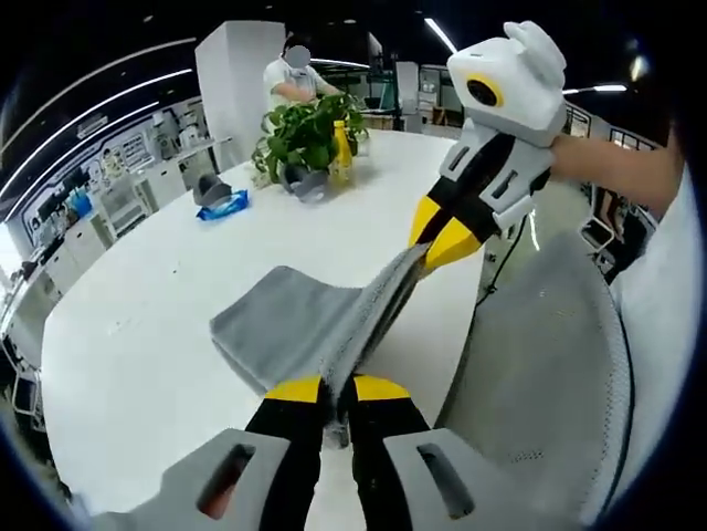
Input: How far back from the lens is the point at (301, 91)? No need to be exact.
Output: 122 centimeters
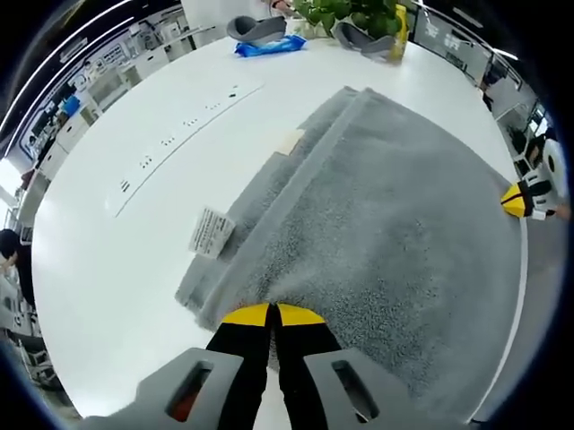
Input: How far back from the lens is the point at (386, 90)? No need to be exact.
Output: 23 centimeters
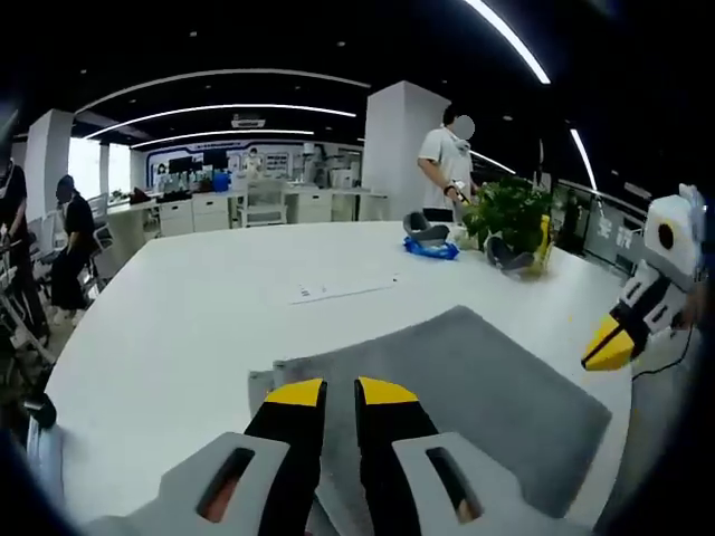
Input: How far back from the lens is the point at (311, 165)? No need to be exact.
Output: 330 centimeters
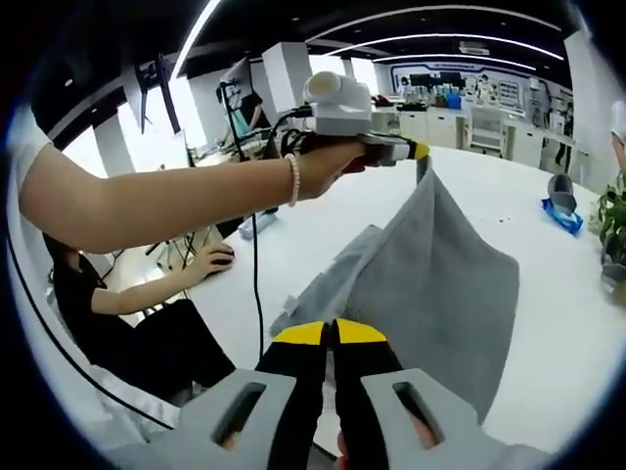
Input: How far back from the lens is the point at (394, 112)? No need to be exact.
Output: 251 centimeters
